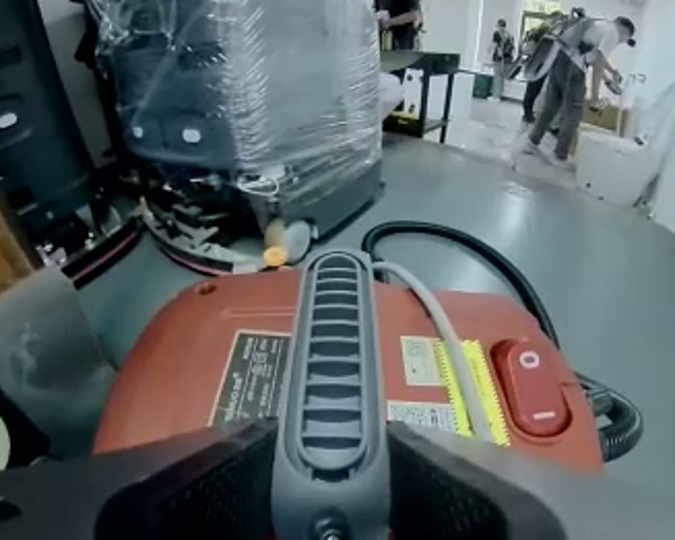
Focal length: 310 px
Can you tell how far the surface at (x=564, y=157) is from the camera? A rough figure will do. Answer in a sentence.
The distance from the camera to the surface at (x=564, y=157) is 2586 mm.
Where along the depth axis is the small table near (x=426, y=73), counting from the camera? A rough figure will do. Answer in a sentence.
In camera coordinates, the small table near (x=426, y=73) has a depth of 1730 mm.
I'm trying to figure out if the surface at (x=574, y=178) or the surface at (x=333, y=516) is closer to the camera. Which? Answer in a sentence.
Comparing the surface at (x=574, y=178) and the surface at (x=333, y=516), the smaller distance from the camera belongs to the surface at (x=333, y=516).
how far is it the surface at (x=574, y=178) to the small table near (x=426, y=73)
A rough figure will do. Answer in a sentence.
Measured point to point, the surface at (x=574, y=178) and the small table near (x=426, y=73) are 1520 mm apart.
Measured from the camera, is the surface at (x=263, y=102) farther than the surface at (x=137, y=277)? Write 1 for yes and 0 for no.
0
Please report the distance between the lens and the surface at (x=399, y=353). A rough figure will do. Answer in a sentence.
Relative to the camera, the surface at (x=399, y=353) sits at a depth of 152 mm.
